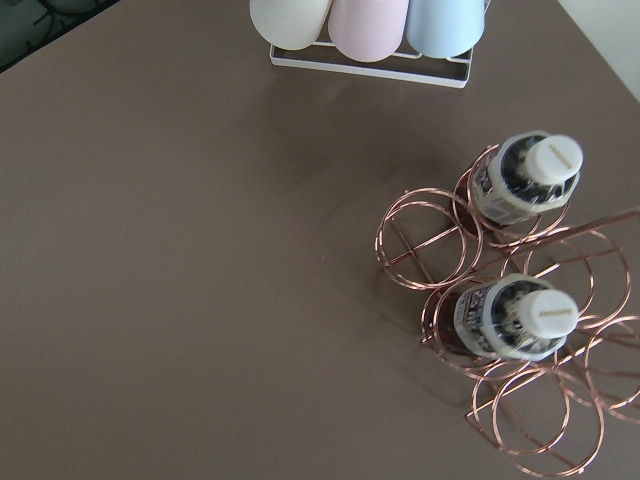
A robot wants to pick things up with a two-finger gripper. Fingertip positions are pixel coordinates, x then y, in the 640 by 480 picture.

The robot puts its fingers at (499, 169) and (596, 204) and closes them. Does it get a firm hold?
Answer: No

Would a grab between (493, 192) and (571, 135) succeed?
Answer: Yes

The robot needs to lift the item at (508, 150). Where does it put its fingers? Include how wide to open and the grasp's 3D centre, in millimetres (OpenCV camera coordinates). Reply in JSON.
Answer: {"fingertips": [[491, 145], [579, 195]], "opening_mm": 87, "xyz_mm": [189, -64, 410]}

